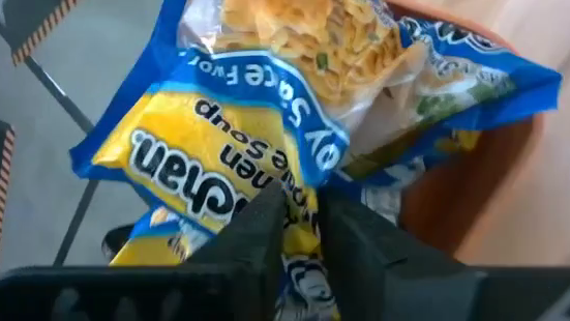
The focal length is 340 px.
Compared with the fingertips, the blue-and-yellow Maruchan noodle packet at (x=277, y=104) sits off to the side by 0.8 centimeters to the left.
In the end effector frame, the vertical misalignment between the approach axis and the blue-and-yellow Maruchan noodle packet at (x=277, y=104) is 3.0 centimeters up.
